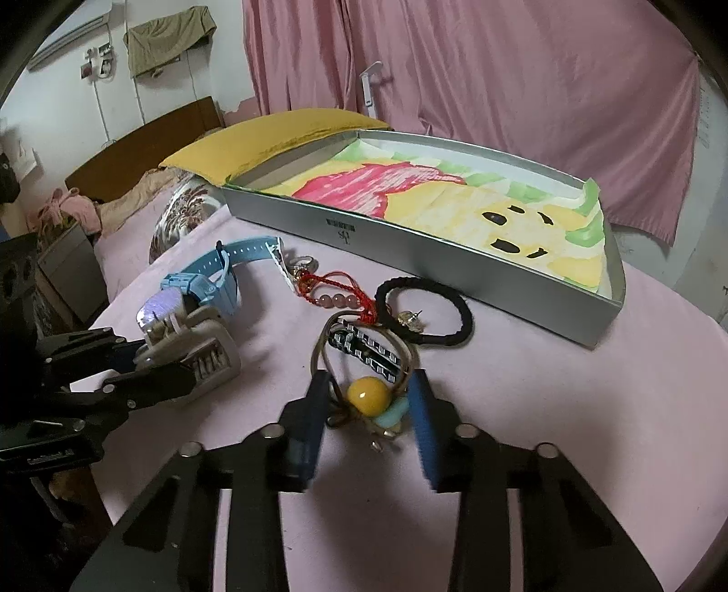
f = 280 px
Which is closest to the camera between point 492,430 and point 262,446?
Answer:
point 262,446
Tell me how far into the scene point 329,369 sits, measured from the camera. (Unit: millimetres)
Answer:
about 144 mm
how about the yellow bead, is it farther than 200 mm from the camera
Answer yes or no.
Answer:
no
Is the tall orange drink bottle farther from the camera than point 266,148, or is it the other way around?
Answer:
I can't see the tall orange drink bottle here.
